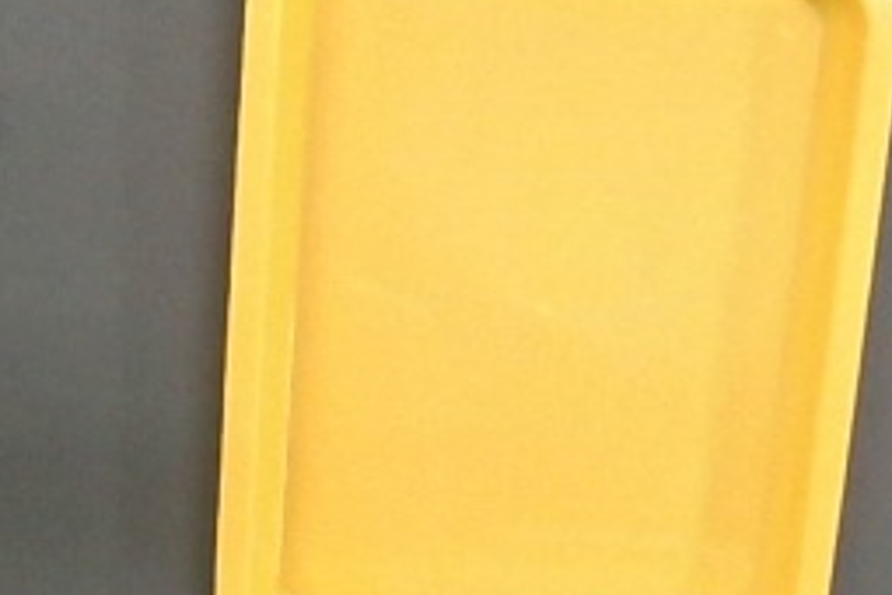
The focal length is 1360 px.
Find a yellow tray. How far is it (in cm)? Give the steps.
Position in the image: (561, 162)
Opposite edges: (231, 285), (862, 330)
Span in the image = sqrt((862 - 231)^2 + (330 - 285)^2) = 633 px
True span: about 26.4 cm
Distance from the camera = focal length * true span / span in the image = 1360 * 26.4 / 633 = 56.7 cm
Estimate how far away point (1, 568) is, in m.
0.602
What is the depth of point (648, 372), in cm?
59.5
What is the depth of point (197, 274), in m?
0.584
